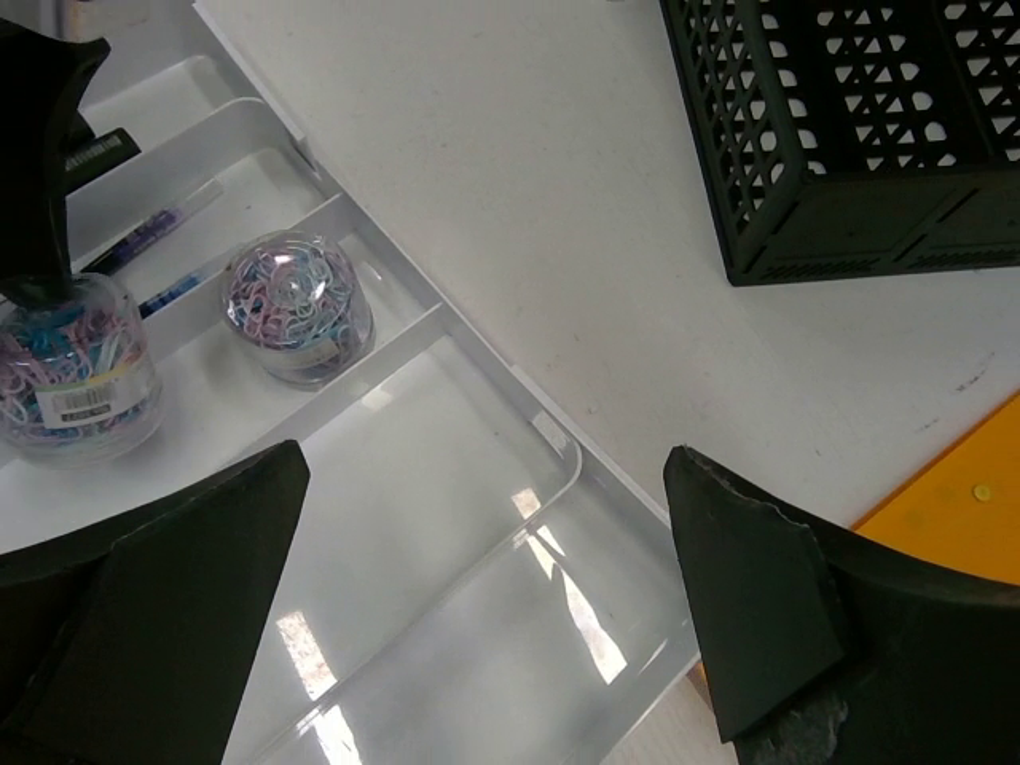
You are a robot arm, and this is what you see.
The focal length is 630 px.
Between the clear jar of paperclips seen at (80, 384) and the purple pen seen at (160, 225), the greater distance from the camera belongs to the purple pen.
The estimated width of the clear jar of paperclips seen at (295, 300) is 54 mm.
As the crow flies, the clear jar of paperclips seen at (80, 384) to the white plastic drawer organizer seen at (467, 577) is 170 mm.
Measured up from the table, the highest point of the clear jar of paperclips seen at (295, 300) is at 56 mm.
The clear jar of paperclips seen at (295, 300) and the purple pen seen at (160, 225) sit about 122 mm from each other.
